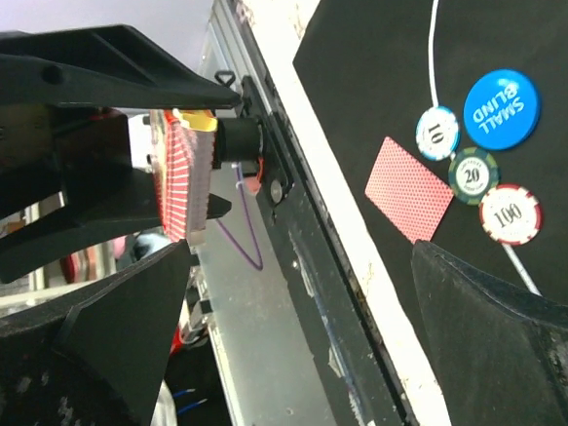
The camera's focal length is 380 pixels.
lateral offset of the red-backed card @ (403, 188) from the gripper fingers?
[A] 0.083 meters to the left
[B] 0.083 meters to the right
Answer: [B] 0.083 meters to the right
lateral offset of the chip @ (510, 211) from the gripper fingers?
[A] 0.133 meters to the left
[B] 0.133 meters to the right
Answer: [B] 0.133 meters to the right
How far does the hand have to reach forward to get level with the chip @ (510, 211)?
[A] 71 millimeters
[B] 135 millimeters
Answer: [A] 71 millimeters
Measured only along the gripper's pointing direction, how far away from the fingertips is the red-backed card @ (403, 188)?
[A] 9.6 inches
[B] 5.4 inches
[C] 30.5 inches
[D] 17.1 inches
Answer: [B] 5.4 inches
